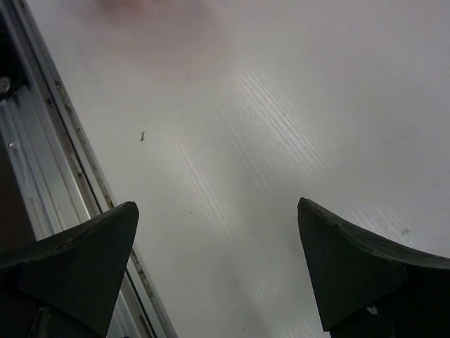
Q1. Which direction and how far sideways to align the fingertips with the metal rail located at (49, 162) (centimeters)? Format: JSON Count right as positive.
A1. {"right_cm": -24.1}

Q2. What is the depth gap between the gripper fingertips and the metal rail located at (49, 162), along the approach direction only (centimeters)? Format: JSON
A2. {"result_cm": 17.7}

